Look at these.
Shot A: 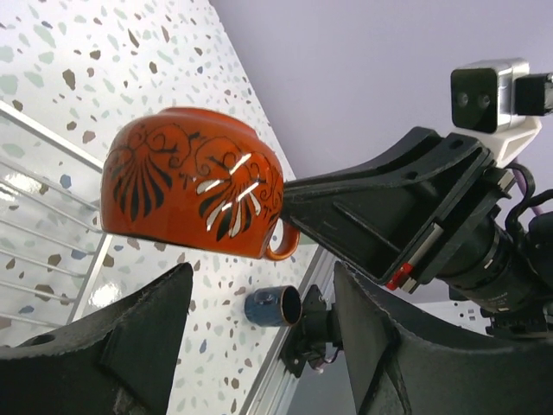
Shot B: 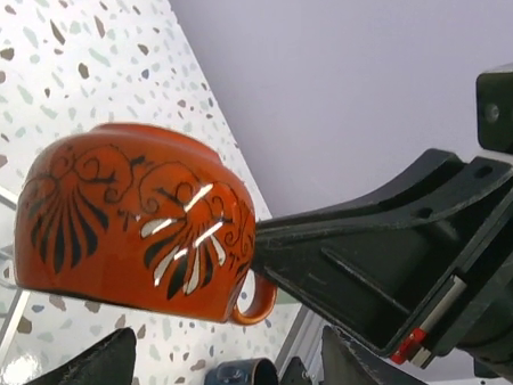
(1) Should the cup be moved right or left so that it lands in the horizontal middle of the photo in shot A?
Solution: right
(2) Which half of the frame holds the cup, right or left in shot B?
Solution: left
